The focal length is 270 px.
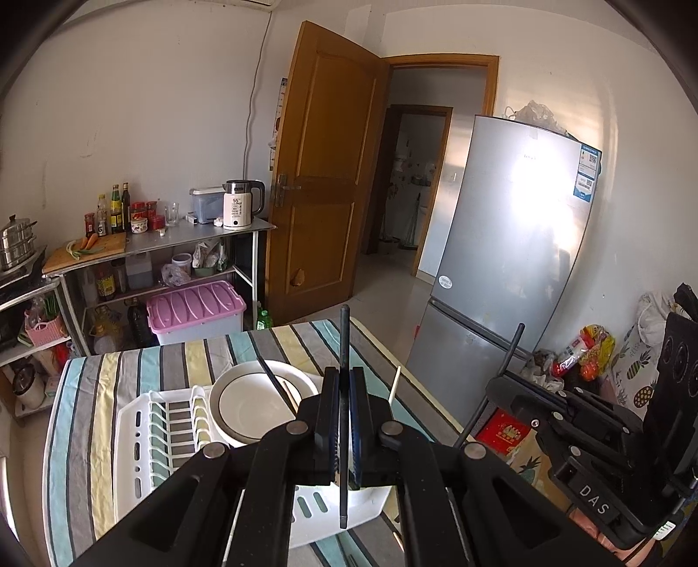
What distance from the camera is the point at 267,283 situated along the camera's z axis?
1.597 m

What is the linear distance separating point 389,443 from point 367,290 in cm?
248.5

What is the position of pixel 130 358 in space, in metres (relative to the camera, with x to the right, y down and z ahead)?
(-0.447, 0.110, 0.416)

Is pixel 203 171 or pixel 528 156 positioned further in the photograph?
pixel 203 171

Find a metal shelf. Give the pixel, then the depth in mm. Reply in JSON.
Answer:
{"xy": [196, 236], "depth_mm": 1072}

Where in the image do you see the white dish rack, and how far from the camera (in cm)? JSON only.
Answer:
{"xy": [144, 432], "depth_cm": 29.6}

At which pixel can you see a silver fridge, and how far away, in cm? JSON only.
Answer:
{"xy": [506, 270], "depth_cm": 80.7}

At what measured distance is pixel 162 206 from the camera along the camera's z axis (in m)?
1.186

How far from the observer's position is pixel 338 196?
1.659 metres

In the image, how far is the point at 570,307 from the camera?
1030 millimetres

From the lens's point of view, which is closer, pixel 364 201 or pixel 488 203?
pixel 488 203

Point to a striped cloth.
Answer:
[87, 393]

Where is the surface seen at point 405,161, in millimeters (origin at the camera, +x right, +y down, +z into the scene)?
(856, -2058, 3370)

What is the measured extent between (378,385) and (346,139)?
1.535 m

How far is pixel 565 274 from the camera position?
65.1cm

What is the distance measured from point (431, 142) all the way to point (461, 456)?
3.655m

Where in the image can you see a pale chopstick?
[394,386]

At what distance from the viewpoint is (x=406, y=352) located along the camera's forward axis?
1.806 meters

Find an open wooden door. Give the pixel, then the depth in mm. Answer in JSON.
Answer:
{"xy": [325, 174], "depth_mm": 1494}

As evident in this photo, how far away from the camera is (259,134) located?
1.403 m

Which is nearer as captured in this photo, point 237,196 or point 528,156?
point 528,156

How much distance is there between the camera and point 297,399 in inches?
14.04

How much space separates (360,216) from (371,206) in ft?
4.636
